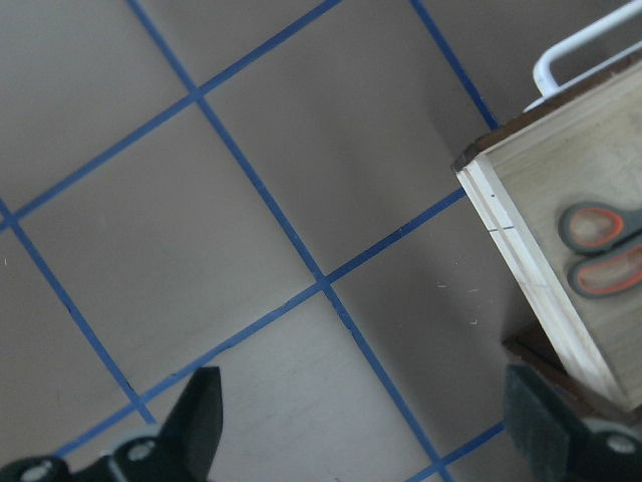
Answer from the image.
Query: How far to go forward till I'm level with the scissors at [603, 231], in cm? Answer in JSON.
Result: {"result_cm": 21.6}
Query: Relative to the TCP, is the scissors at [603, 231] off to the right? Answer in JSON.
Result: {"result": true}
